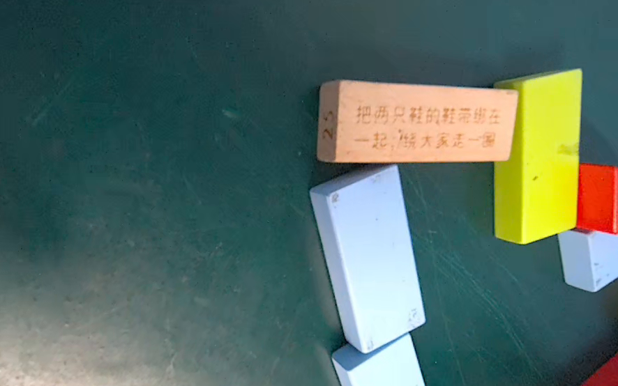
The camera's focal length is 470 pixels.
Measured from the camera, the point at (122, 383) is 6.0 inches away.
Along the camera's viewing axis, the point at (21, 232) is 5.2 inches out.
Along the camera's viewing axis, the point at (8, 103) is 4.9 inches out.
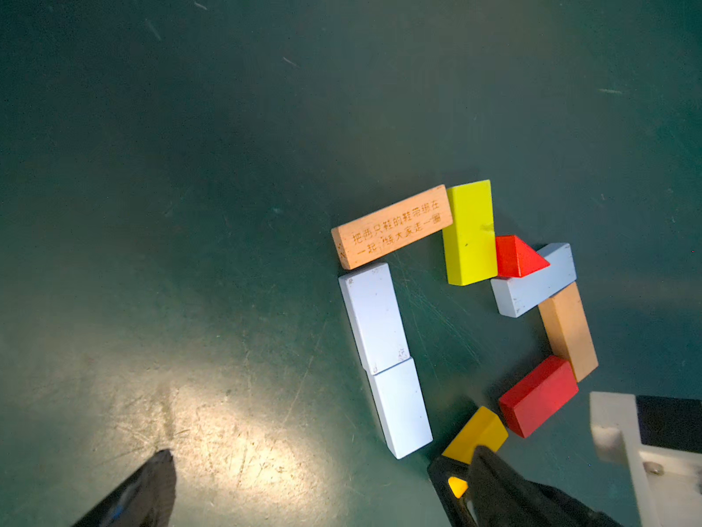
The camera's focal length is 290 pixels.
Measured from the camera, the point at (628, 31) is 9.7 inches away.
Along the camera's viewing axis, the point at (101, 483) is 5.8 inches out.
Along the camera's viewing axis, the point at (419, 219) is 7.2 inches out.
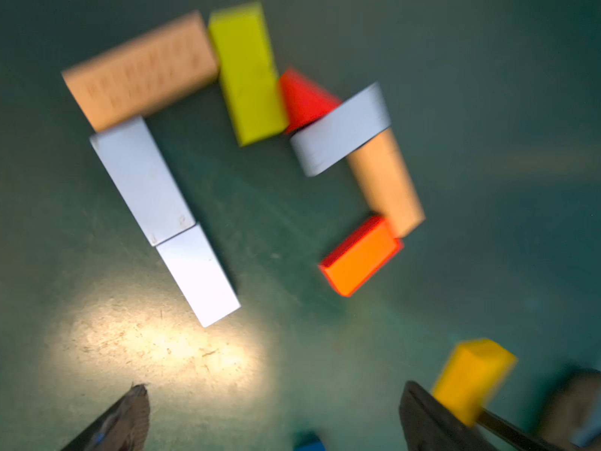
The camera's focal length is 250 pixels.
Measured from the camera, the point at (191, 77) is 5.3 inches away.
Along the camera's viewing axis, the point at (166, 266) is 6.3 inches out.
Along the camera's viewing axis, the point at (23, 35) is 4.5 inches out.
